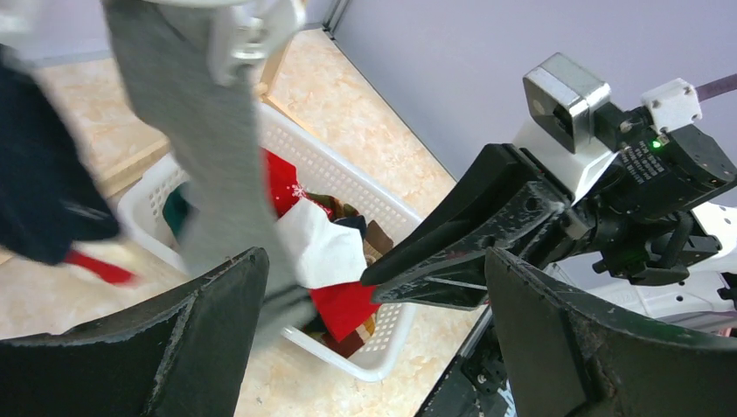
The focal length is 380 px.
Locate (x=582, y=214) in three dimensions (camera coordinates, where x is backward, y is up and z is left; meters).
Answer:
(-0.258, -0.004, -0.149)

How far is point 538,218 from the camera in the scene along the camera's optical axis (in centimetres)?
20.7

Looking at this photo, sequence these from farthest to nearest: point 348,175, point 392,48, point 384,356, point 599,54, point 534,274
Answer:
point 392,48 > point 599,54 > point 348,175 > point 384,356 > point 534,274

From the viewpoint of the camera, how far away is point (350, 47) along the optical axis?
0.96 m

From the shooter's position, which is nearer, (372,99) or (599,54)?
(599,54)

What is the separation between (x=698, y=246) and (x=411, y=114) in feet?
2.23

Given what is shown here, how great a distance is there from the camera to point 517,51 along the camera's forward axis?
72.9 cm

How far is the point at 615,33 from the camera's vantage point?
2.053 feet

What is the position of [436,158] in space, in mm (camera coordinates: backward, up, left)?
(-865, 114, -157)

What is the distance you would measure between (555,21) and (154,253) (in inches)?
28.89

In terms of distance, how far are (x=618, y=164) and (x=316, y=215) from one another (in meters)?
0.33

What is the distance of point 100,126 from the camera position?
52.3 cm

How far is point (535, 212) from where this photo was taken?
208 mm

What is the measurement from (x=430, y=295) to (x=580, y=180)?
0.11 meters

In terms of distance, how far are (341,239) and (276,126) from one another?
0.619 feet

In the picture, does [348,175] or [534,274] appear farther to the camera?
[348,175]

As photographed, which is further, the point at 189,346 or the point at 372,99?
the point at 372,99

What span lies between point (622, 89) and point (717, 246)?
453mm

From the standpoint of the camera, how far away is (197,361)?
0.09 m

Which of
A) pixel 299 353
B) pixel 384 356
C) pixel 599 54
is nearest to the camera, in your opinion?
pixel 384 356

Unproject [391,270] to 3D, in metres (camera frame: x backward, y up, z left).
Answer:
(-0.244, -0.040, -0.015)

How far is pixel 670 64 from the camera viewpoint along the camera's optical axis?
23.51 inches

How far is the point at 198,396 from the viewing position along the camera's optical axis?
9.3cm
